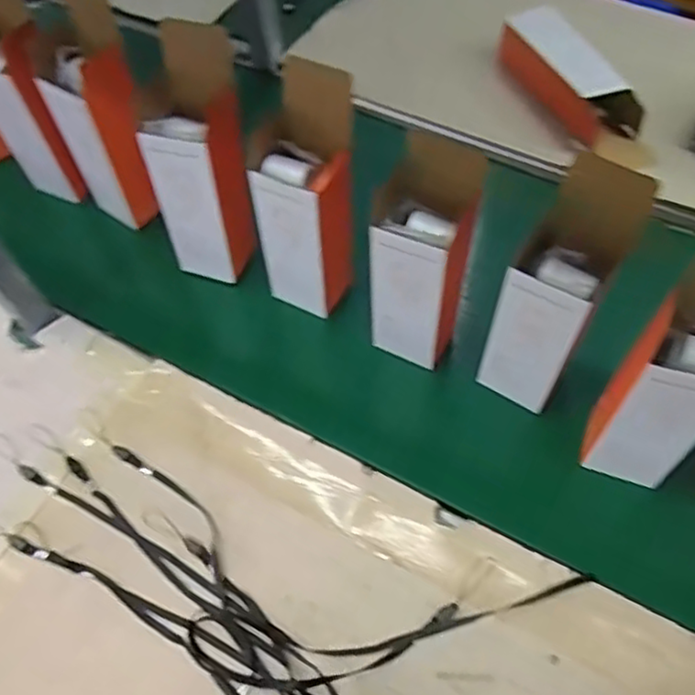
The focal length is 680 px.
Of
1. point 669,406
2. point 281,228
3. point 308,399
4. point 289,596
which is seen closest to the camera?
point 669,406

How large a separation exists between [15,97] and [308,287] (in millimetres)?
349

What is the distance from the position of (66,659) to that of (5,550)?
0.11 m

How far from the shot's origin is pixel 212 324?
75.2 centimetres

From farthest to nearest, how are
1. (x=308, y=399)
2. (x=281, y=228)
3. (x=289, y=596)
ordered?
(x=308, y=399)
(x=281, y=228)
(x=289, y=596)

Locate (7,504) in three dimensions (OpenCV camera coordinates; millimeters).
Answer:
(-288, 134, 575)

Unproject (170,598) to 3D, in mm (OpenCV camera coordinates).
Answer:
(-140, 198, 535)

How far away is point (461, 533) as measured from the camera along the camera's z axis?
552 mm

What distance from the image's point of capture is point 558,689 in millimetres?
499

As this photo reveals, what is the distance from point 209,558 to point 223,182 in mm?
322

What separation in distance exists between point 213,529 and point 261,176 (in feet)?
0.97

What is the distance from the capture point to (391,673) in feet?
1.66

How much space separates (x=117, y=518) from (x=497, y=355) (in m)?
0.35

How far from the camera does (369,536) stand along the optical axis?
55.7 cm

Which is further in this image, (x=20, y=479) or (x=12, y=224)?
(x=12, y=224)

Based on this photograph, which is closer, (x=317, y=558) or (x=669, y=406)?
(x=669, y=406)

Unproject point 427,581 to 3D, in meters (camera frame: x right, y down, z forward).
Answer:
(0.064, 0.186, 0.537)

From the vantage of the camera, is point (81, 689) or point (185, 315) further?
point (185, 315)

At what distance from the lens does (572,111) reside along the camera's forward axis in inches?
29.91

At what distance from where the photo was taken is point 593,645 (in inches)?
19.92

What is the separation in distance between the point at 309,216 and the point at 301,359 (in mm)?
194

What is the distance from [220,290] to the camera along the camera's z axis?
72.8 cm

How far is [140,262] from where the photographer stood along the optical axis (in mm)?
788
